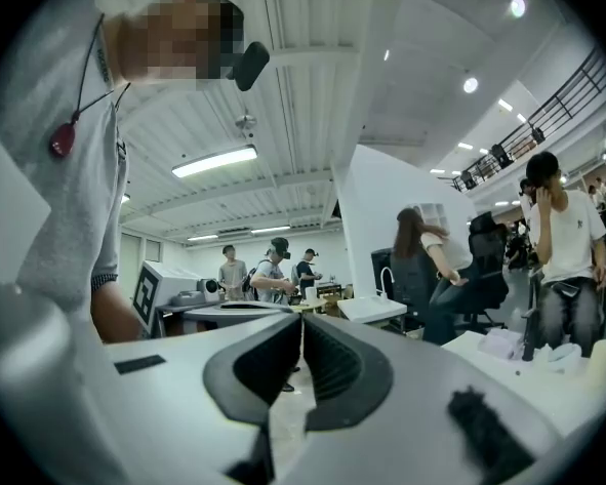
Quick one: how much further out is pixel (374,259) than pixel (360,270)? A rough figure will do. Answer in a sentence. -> It's 0.3 m farther away.
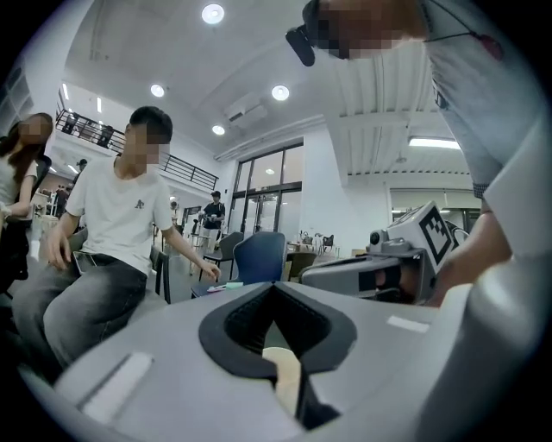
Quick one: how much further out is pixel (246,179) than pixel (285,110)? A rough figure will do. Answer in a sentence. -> It's 1.9 m farther away.
